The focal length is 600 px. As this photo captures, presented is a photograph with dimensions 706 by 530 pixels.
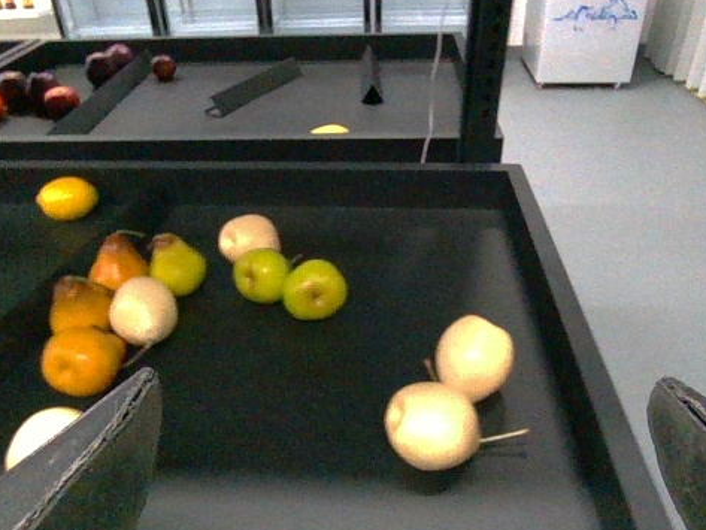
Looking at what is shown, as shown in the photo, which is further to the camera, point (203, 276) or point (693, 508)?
point (203, 276)

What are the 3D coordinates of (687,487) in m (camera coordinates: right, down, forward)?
(0.051, 0.034, 0.090)

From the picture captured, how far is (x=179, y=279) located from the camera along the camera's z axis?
76.6 centimetres

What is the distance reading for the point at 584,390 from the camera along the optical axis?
56.6cm

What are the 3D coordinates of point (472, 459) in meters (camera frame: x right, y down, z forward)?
(0.111, 0.180, 0.551)

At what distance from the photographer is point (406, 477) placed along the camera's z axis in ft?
1.755

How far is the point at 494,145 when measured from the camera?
0.942 metres

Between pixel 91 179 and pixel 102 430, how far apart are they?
38.17 inches

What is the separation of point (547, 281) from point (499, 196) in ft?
0.841

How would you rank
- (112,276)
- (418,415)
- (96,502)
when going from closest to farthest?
(96,502), (418,415), (112,276)

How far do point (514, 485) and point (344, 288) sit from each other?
319 mm

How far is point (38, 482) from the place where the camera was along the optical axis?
72 mm

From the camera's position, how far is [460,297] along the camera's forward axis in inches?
30.56

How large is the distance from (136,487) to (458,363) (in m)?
0.525

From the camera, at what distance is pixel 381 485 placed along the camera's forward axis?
1.728ft

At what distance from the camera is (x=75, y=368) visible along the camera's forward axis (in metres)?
0.626

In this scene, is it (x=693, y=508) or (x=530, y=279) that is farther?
(x=530, y=279)

